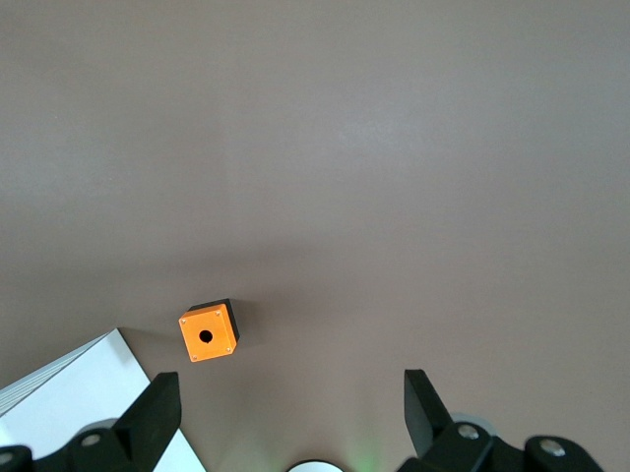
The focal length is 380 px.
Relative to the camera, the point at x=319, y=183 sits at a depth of 0.644 m.
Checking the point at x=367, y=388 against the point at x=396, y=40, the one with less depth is the point at x=396, y=40.
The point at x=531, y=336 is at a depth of 0.687 m.
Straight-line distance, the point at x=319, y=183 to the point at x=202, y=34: 0.303 m.
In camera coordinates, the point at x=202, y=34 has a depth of 0.607 m.
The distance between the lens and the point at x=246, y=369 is 0.694 m.
